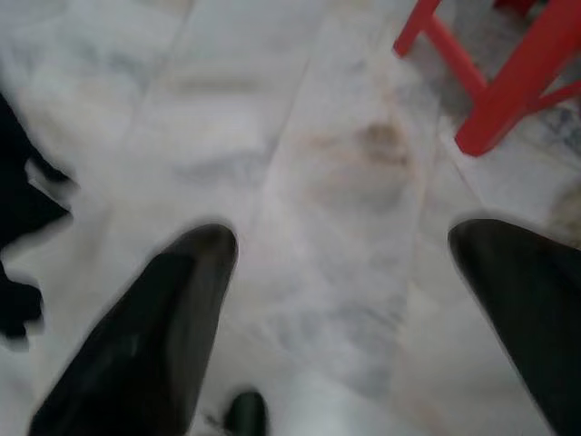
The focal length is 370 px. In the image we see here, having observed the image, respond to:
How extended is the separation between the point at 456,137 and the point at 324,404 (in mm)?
591

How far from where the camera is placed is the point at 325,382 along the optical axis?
2.037 feet

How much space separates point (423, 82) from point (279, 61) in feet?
1.09

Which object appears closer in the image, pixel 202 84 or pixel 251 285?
pixel 251 285

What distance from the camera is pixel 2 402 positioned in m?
0.61

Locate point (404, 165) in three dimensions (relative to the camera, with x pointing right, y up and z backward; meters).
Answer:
(0.233, 0.101, -0.748)

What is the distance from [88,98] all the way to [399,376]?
0.87 m

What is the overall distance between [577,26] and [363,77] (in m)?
0.41

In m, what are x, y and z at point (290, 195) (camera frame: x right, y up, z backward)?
(-0.001, 0.038, -0.724)

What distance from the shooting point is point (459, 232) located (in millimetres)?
104

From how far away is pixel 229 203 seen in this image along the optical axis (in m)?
0.72

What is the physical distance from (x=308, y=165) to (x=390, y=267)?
25.7cm

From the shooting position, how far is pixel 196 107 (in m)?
0.81

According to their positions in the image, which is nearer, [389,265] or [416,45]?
[389,265]

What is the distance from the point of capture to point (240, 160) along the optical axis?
0.75 meters

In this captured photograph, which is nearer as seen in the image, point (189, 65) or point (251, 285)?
point (251, 285)

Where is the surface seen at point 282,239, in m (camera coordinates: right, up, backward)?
(-0.015, -0.046, -0.695)

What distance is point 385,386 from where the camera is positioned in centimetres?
62.0

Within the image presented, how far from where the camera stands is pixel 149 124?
2.616ft

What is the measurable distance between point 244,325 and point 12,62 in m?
0.83

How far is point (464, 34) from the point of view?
2.859ft
